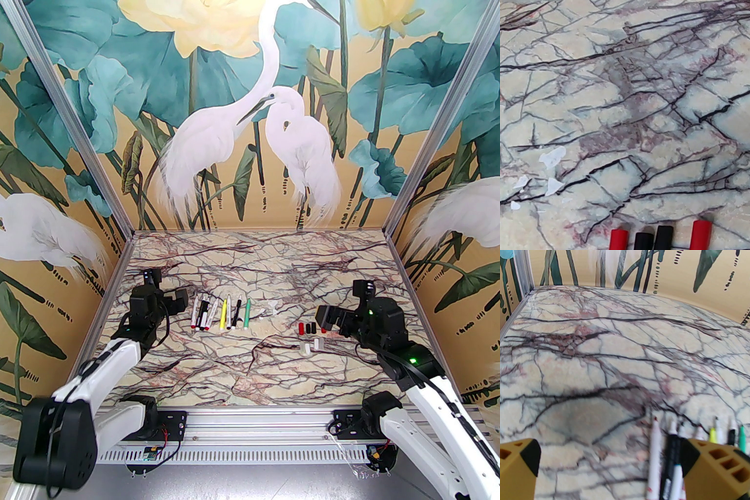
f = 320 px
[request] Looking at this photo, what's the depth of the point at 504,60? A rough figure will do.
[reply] 19 inches
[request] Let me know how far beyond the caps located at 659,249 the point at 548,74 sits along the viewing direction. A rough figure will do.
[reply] 6 inches
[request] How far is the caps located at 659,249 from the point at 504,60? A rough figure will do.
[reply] 15 inches
